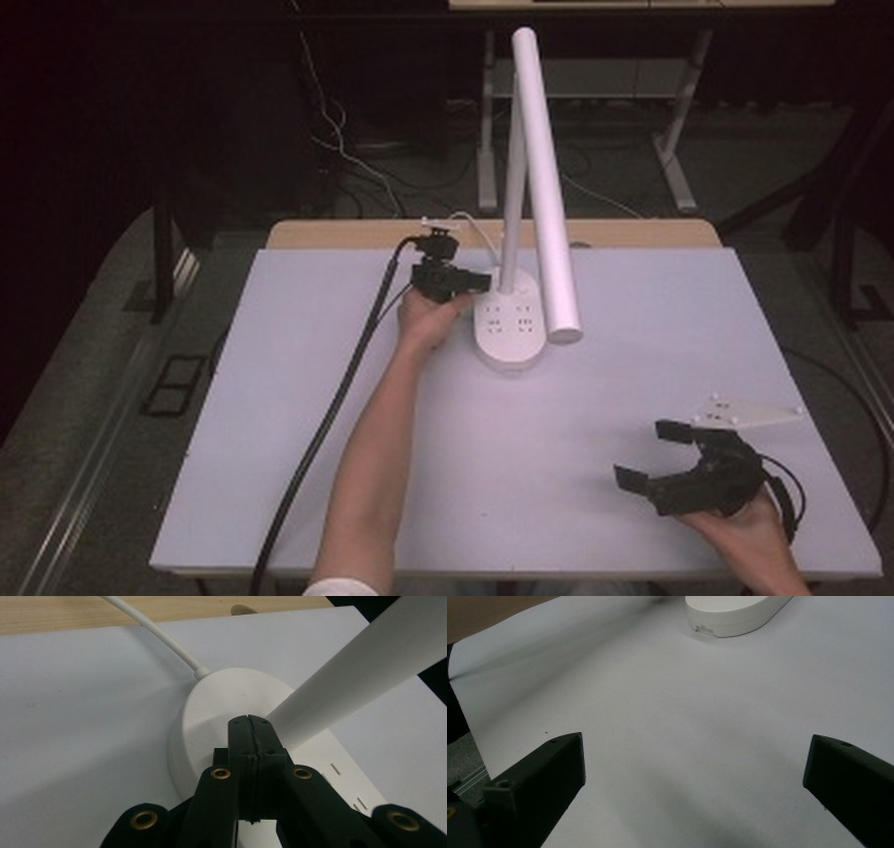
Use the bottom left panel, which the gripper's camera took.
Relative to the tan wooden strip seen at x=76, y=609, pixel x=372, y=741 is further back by 4.9 centimetres.
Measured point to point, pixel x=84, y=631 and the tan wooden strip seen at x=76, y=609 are 4.9 centimetres apart.
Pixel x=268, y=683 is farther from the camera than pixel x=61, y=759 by 4.2 centimetres.
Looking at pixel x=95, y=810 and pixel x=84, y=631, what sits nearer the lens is pixel x=95, y=810.
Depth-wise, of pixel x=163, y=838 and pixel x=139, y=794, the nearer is pixel x=163, y=838.
